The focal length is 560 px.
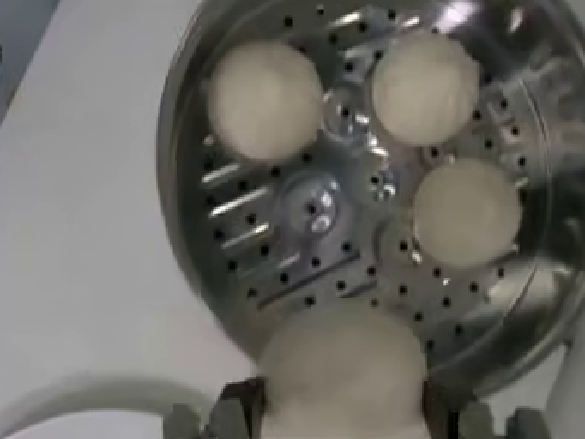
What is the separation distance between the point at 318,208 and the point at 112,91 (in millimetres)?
247

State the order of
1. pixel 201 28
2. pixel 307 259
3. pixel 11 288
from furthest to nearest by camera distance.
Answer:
pixel 11 288
pixel 307 259
pixel 201 28

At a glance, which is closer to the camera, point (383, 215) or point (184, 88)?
point (184, 88)

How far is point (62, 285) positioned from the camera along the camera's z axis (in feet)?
1.644

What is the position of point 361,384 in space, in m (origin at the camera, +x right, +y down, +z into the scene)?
(0.027, 0.066, 0.218)

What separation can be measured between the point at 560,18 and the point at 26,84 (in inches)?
17.10

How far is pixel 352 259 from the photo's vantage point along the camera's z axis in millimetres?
398

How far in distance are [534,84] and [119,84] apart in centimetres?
35.5

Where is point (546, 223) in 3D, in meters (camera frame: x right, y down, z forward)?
(0.194, 0.003, 0.420)

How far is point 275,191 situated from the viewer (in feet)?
1.282

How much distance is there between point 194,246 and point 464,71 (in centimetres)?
21.5

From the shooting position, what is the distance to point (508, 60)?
16.52 inches

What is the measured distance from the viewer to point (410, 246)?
0.406 metres

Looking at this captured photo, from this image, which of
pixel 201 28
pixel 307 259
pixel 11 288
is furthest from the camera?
pixel 11 288

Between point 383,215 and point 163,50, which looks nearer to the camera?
point 383,215

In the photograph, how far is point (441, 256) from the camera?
0.391m

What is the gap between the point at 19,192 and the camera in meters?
0.503

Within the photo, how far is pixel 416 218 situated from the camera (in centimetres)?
40.0

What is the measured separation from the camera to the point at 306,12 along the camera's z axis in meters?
0.405

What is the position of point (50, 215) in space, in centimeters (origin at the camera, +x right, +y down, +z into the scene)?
(-21.3, -0.3, 50.6)

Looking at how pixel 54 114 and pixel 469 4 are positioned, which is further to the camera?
pixel 54 114

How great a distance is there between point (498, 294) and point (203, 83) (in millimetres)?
261

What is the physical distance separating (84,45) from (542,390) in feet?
1.844
